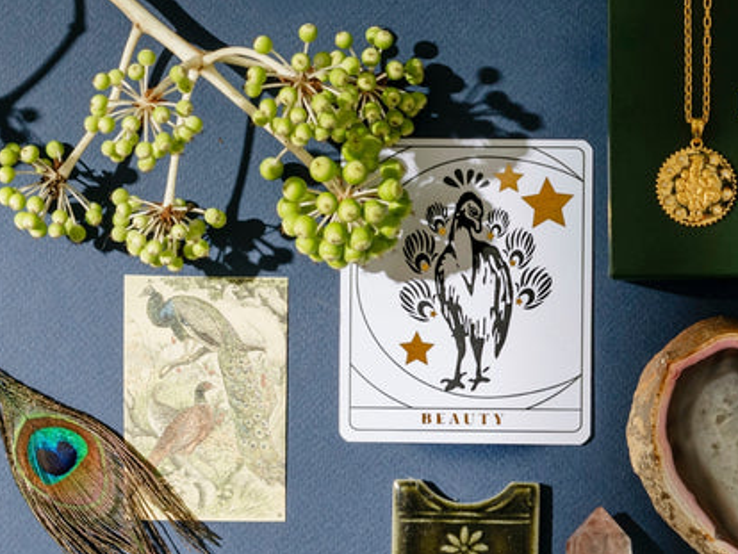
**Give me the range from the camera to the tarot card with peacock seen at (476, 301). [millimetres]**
508

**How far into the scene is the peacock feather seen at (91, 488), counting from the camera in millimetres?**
511

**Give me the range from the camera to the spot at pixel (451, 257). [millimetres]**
507

